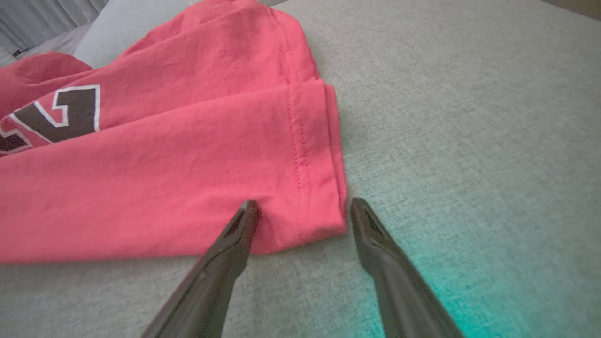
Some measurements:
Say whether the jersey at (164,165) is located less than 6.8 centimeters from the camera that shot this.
no
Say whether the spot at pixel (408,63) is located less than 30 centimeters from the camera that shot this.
yes
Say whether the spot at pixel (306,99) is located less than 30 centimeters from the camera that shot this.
yes
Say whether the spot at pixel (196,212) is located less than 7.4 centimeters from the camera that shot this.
no
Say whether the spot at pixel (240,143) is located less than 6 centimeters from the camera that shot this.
no
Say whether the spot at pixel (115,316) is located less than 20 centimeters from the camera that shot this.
yes
